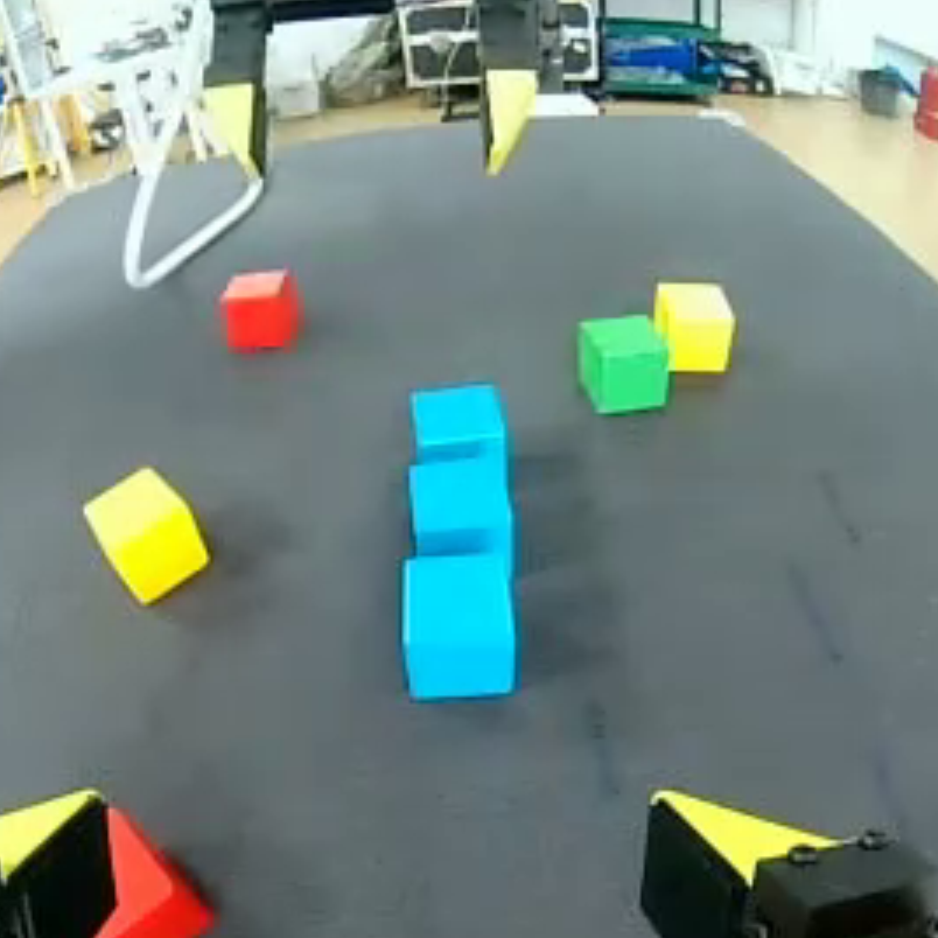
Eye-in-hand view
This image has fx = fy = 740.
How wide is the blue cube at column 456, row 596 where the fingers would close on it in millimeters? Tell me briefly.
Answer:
Roughly 29mm.
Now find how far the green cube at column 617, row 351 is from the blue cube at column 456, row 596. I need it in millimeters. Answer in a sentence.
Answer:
It's about 137mm.
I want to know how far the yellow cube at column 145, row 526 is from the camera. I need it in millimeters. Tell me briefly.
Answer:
Depth: 239mm.
